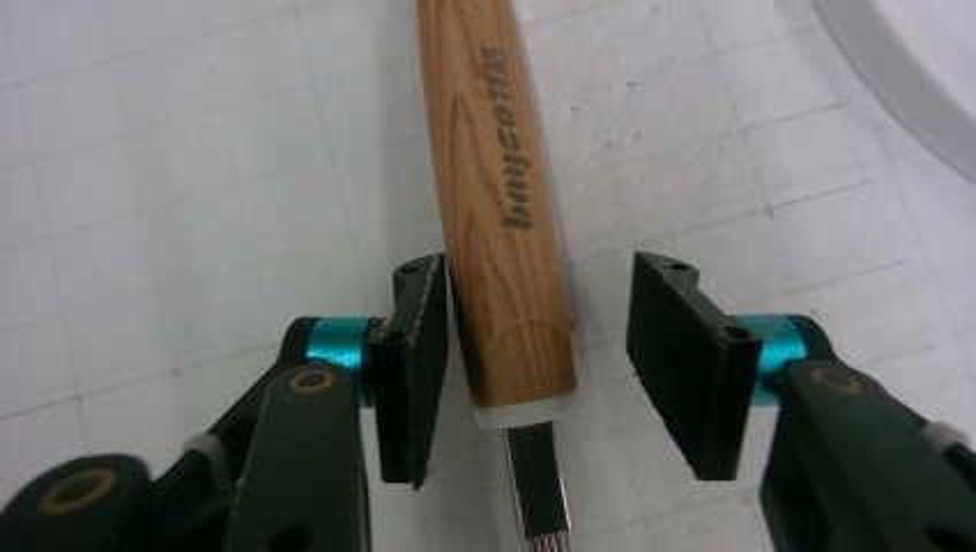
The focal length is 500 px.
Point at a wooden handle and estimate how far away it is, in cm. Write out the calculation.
Location: (509, 302)
Edge pixels: (440, 206), (544, 190)
Span in pixels = √((544 - 440)² + (206 - 190)²) = 105 px
Real span ≈ 2.0 cm
Depth = focal length × real span / span in pixels = 500 × 2.0 / 105 = 9.5 cm
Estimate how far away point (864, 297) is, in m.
0.112
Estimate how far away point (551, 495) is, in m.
0.092
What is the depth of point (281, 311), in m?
0.115
